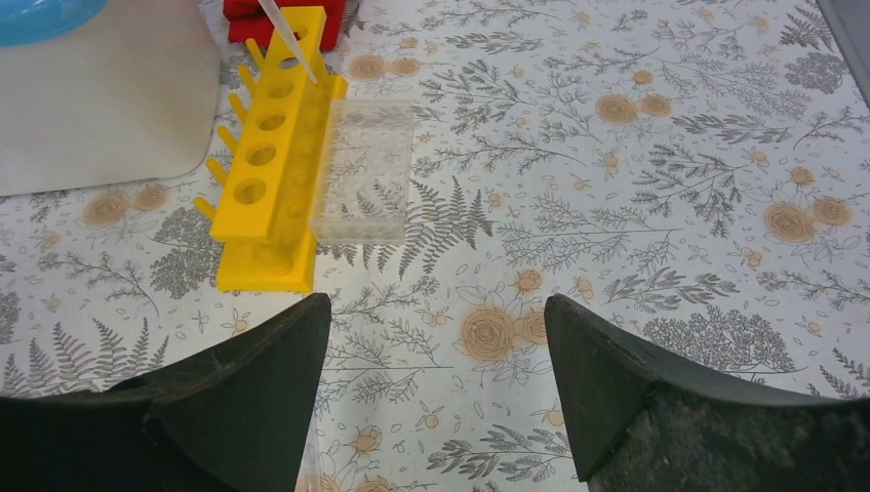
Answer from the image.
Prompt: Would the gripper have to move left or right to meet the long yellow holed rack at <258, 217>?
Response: Left

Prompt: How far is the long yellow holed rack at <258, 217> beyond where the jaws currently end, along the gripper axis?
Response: 12.2 cm

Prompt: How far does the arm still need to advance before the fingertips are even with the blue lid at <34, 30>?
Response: 17.7 cm

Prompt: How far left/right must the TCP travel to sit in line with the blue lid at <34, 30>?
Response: Left by 23.2 cm

